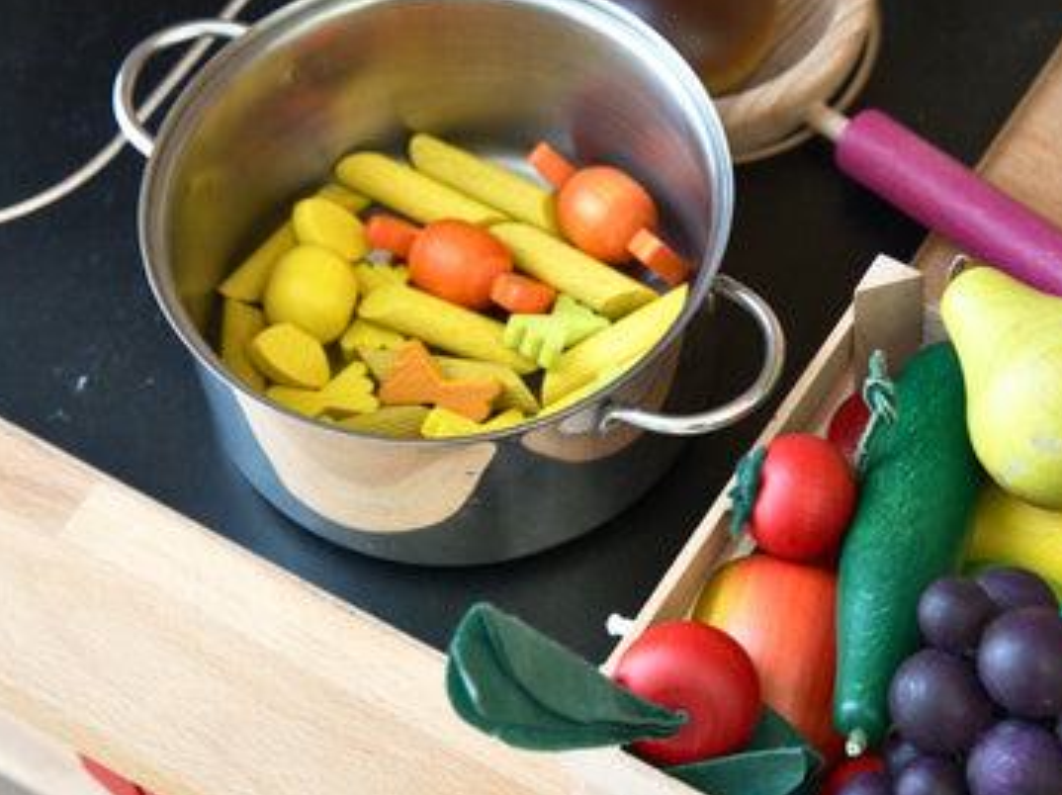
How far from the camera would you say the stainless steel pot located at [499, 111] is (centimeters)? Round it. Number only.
73

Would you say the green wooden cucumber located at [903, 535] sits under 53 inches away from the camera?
Yep.

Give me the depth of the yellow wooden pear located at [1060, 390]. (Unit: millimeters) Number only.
597

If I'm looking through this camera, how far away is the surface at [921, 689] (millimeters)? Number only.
556

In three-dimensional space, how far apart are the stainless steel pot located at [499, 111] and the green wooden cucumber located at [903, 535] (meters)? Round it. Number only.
0.18

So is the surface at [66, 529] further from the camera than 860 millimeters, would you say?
Nope.

